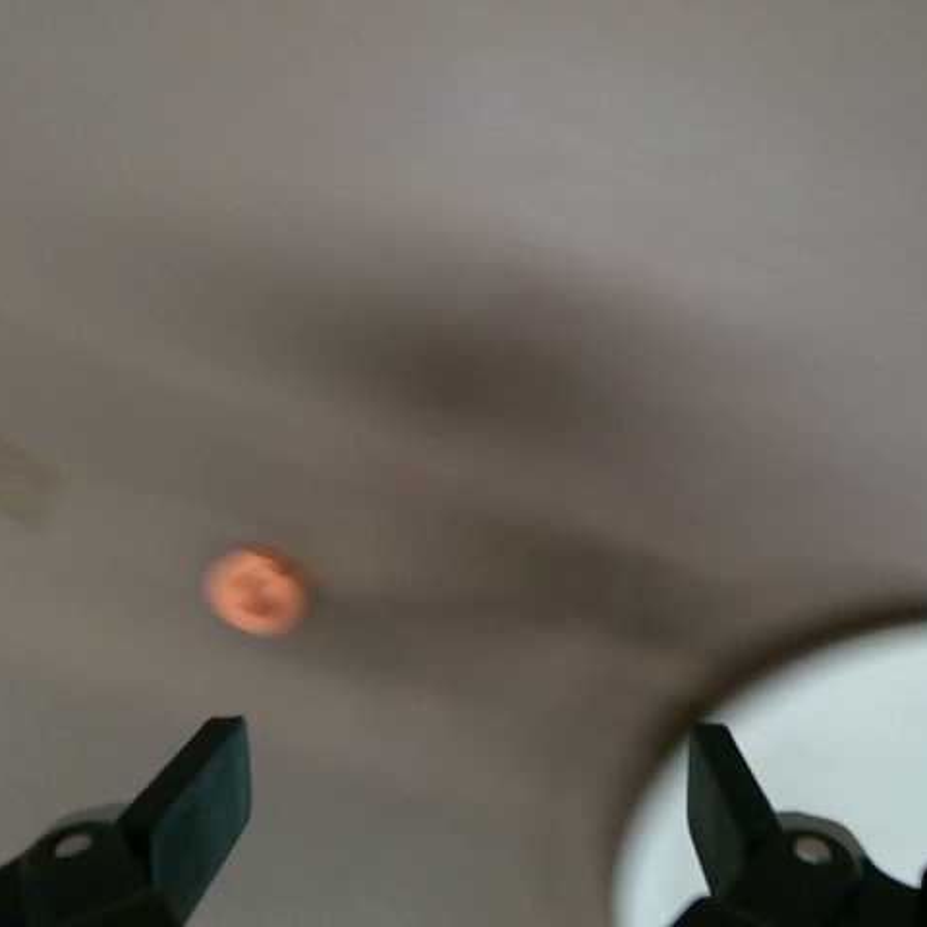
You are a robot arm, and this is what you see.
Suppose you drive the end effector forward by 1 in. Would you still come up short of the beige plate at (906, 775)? Yes
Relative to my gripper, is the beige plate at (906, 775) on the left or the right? Right
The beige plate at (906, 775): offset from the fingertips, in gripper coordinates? 5.3 in right / 1.9 in down / 2.7 in forward
